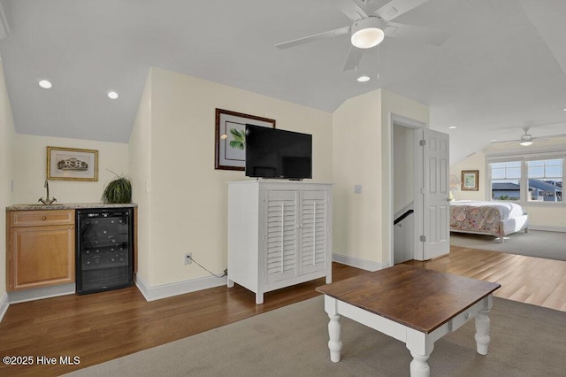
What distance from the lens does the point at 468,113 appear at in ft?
17.1

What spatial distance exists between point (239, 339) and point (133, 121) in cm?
282

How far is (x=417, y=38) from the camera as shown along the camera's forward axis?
200 cm

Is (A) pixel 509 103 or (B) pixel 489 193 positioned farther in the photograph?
(B) pixel 489 193

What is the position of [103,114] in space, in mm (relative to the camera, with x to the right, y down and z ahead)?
(-2064, -851, 3217)

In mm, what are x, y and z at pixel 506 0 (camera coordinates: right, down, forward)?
(1816, -1528, 2270)

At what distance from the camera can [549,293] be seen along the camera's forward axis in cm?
296

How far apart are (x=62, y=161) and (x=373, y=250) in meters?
4.09

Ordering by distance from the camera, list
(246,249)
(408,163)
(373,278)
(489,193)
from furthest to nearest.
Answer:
(489,193) > (408,163) > (246,249) > (373,278)

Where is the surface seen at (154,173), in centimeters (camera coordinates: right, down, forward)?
(-128, -15, 277)

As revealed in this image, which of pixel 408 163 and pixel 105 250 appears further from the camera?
pixel 408 163

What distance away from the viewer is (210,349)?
6.24ft

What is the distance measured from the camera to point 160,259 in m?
2.80

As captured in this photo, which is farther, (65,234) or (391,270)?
(65,234)

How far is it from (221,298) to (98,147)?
2.52m

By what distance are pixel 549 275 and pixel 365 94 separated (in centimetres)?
334

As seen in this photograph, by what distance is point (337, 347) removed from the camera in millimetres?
1750

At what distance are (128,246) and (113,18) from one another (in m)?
2.26

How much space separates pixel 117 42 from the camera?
2465mm

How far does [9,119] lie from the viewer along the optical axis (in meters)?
2.77

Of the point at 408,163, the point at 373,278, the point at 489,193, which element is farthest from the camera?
the point at 489,193

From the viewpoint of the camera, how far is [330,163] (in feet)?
14.2

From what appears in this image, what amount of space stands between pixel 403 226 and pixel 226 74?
3.57 m
